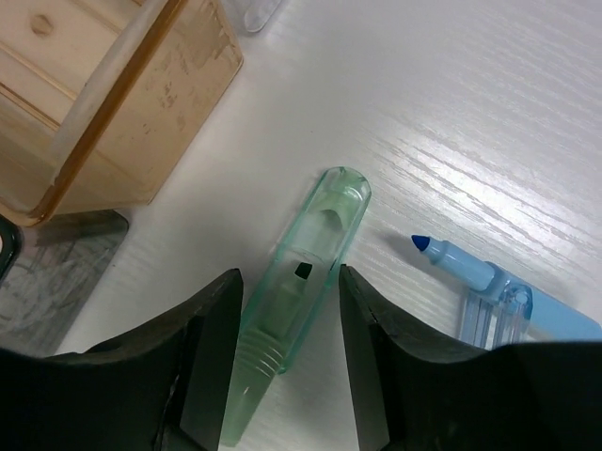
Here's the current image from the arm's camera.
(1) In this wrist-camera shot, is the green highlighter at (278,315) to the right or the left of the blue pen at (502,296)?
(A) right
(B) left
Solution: (B)
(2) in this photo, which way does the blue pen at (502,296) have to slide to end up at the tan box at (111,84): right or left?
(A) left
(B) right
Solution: (A)
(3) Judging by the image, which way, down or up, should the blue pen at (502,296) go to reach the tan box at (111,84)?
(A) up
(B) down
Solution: (A)
